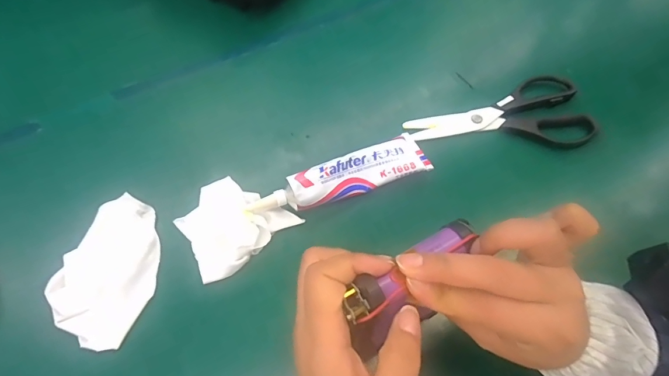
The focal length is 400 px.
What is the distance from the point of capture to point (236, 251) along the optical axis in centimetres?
33.2

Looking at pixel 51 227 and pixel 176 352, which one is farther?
pixel 51 227

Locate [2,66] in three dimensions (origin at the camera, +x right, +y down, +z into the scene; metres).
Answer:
(-0.387, -0.141, 0.468)

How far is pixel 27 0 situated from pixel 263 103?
0.370 meters

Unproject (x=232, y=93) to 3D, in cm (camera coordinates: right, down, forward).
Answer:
(-11.1, -10.3, 43.6)

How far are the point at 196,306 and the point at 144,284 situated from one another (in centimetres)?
5.0

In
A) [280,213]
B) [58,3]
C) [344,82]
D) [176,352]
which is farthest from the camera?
[58,3]

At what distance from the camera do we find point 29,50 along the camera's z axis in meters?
0.479

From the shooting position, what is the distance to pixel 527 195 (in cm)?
38.9

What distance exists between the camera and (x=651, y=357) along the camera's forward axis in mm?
226

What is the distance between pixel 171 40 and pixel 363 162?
29.4 cm

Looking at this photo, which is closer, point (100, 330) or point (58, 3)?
point (100, 330)

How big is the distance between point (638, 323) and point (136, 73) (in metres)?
0.501

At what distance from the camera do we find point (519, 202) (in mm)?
388

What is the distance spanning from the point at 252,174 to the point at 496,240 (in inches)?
9.58

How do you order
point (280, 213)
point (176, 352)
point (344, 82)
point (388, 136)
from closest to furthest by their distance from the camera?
point (176, 352)
point (280, 213)
point (388, 136)
point (344, 82)

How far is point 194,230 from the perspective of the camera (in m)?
0.354

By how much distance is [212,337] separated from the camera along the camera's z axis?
0.311m

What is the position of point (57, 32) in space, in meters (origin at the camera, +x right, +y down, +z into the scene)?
(-0.341, -0.191, 0.494)

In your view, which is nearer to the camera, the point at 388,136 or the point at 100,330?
the point at 100,330

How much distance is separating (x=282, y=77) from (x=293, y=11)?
11.5 centimetres

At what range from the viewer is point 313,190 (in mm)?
349

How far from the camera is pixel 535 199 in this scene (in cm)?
38.8
